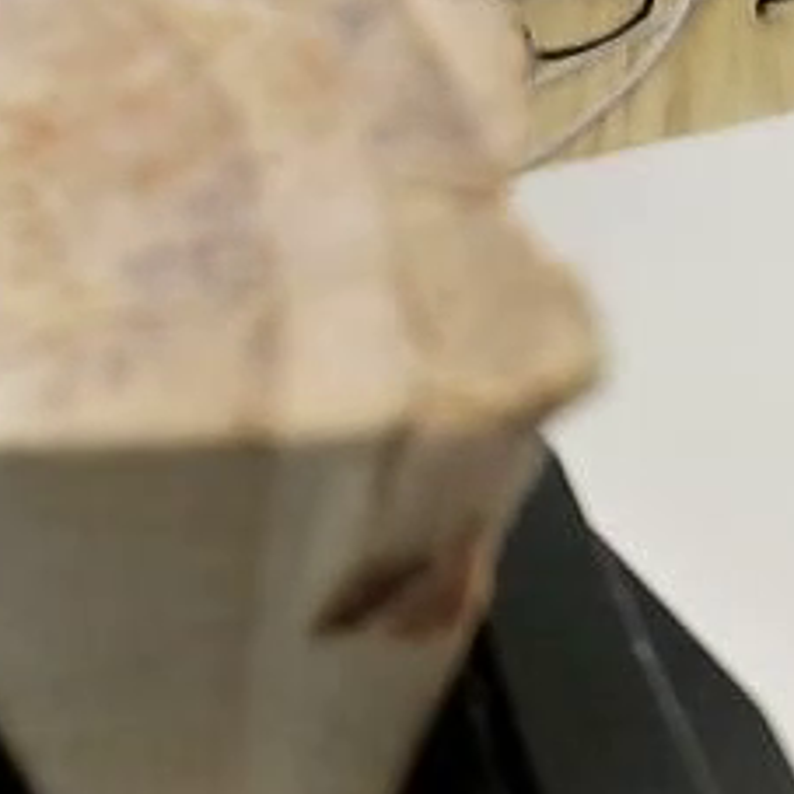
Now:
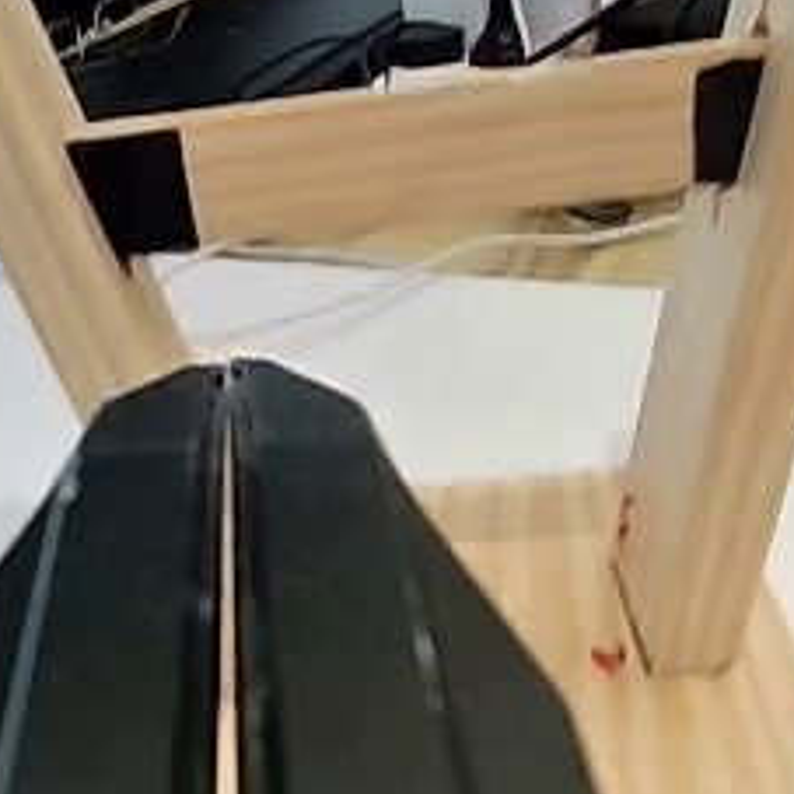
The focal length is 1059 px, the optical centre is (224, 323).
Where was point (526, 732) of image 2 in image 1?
on the gripper
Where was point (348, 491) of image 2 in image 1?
on the gripper
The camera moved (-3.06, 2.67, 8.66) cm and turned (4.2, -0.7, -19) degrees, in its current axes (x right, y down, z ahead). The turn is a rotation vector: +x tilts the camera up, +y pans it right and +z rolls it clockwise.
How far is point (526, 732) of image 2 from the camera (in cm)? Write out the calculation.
In image 1: it moves with the camera, so can't triangulate
Depth by eye ≈ 6.2 cm
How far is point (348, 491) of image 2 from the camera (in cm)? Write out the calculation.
In image 1: it moves with the camera, so can't triangulate
Depth by eye ≈ 7.5 cm
